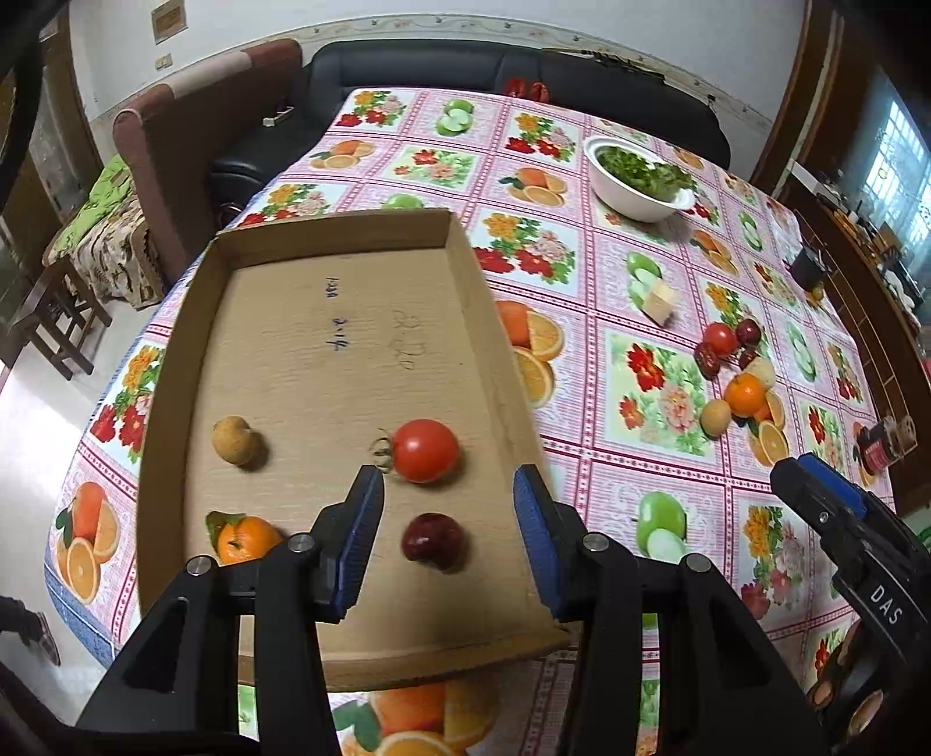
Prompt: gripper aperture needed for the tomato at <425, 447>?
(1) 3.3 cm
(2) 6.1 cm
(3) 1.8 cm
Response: (1)

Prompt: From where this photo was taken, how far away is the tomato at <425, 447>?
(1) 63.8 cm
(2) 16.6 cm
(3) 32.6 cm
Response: (2)

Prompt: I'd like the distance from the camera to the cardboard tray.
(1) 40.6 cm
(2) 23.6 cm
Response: (2)

